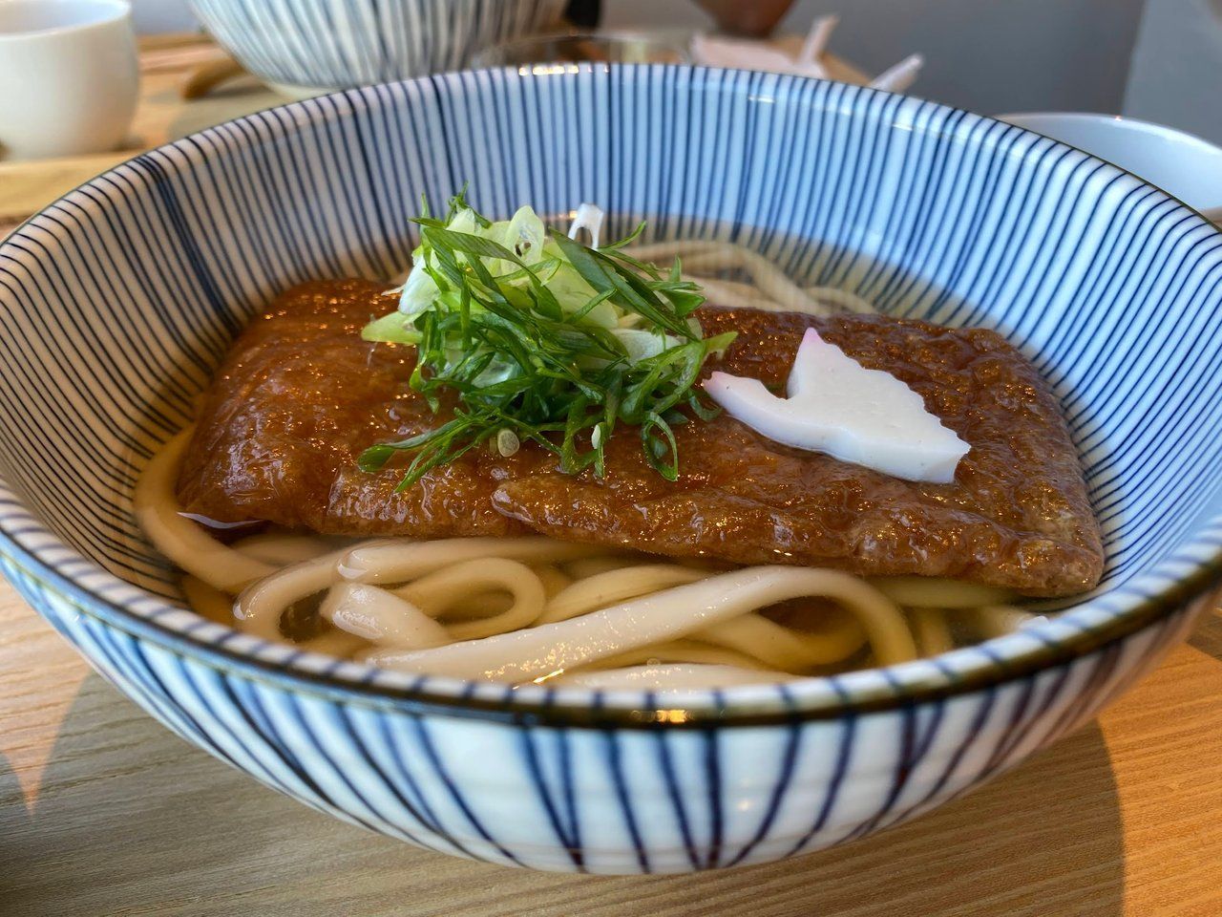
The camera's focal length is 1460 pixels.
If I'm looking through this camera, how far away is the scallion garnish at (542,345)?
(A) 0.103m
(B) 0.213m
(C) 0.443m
(B)
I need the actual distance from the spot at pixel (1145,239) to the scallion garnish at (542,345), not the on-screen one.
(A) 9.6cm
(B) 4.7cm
(A)
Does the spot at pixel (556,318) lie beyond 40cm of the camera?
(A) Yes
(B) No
(B)
